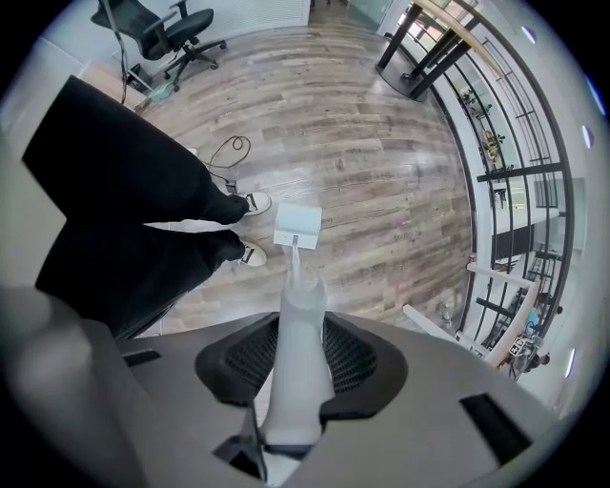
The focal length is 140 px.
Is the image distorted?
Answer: Yes, it has strong fisheye distortion with dark, rounded corners.
In this picture, how far from the camera is the spot at pixel (305, 167)?
Answer: 77.3 cm
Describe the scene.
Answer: A wide fisheye view looks down at a wood-look floor, with a gripper reaching toward a small pale object. A person in dark trousers stands at the left, near a black office chair and a loose cable. Dark railings curve along the right side.
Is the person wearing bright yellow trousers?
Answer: No, the trousers are black.
